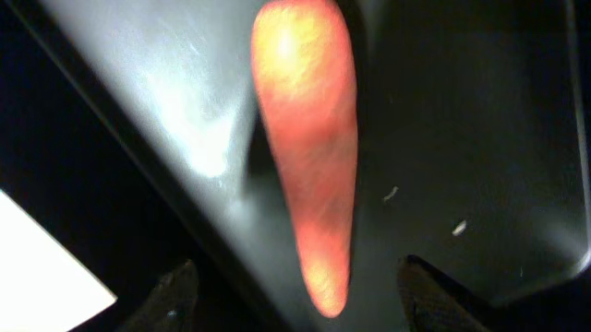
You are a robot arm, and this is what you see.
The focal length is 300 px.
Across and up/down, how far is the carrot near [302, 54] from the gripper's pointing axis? 0.1 in to the right and 2.5 in up
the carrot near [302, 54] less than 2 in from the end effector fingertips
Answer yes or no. no
